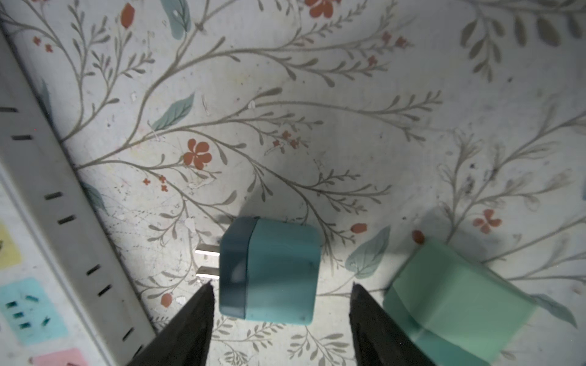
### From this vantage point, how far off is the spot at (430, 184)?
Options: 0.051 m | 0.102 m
0.102 m

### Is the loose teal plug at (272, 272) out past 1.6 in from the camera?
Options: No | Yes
Yes

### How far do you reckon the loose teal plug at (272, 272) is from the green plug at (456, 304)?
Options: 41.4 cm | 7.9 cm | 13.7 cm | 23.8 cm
7.9 cm

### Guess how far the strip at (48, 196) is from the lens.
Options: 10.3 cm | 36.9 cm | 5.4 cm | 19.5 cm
10.3 cm

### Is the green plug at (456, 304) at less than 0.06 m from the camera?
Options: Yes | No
No

